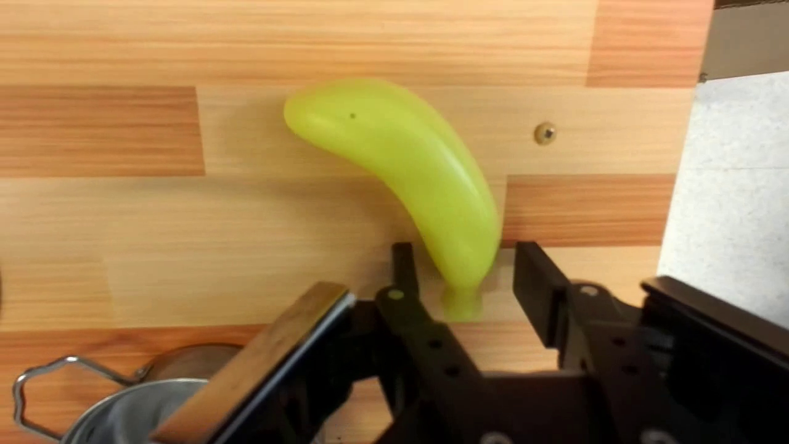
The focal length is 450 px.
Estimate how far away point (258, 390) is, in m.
0.089
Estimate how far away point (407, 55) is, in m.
0.152
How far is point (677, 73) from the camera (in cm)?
15.9
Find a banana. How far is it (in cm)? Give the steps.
Location: (425, 160)
Edge pixels: (331, 82), (490, 268)
Apparent size = sqrt((490 - 331)^2 + (268 - 82)^2) = 245 px
Physical size ≈ 8.5 cm
Depth = focal length * physical size / apparent size = 450 * 8.5 / 245 = 15.6 cm
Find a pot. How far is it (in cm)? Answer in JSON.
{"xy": [142, 407], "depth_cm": 15.7}
